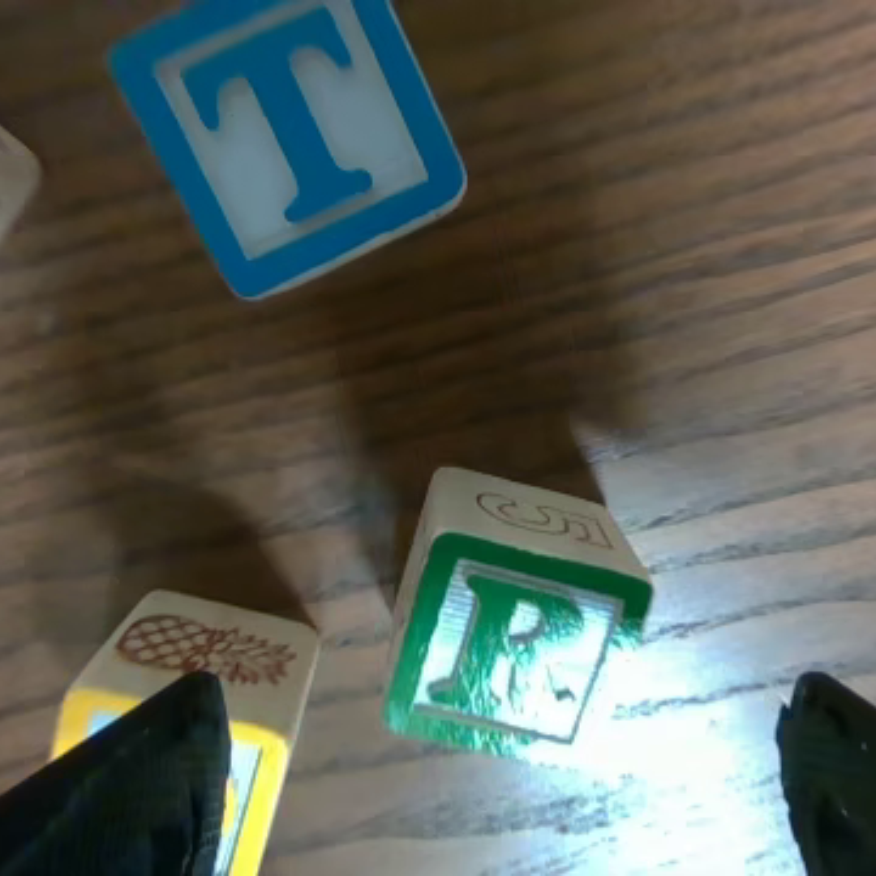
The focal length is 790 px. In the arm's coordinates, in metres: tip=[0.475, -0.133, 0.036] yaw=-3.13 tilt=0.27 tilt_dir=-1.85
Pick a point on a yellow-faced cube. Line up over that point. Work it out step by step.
Yellow-faced cube: pixel (186, 633)
Spot straight below the gripper: (484, 681)
Offset right in the image ≈ -0.044 m
Offset up in the image ≈ 0.000 m
Image right, in the arm's axes = (cos(yaw), sin(yaw)) = (cos(-3.13), sin(-3.13)) = (-1.000, -0.012)
Image up, in the arm's axes = (-sin(yaw), cos(yaw)) = (0.012, -1.000)
Move = offset right * image right + offset up * image up = -0.044 * (-1.000, -0.012) + 0.000 * (0.012, -1.000) = (0.044, 0.001) m
New position = tip + move = (0.475, -0.133) + (0.044, 0.001) = (0.519, -0.132) m
Length of the move = sqrt(0.044^2 + 0.001^2) = 0.044 m
Already lined up (within 0.02 m)? 0.044 >= 0.02, so no
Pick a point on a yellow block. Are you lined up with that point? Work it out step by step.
Yellow block: pixel (266, 767)
Spot straight below the gripper: (484, 681)
Offset right in the image ≈ -0.029 m
Offset up in the image ≈ -0.012 m
Image right, in the arm's axes = (cos(yaw), sin(yaw)) = (cos(-3.13), sin(-3.13)) = (-1.000, -0.012)
Image up, in the arm's axes = (-sin(yaw), cos(yaw)) = (0.012, -1.000)
Move = offset right * image right + offset up * image up = -0.029 * (-1.000, -0.012) + (-0.012) * (0.012, -1.000) = (0.029, 0.012) m
New position = tip + move = (0.475, -0.133) + (0.029, 0.012) = (0.504, -0.121) m
Length of the move = sqrt(0.029^2 + 0.012^2) = 0.031 m
Lined up (within 0.02 m)? 0.031 >= 0.02, so no
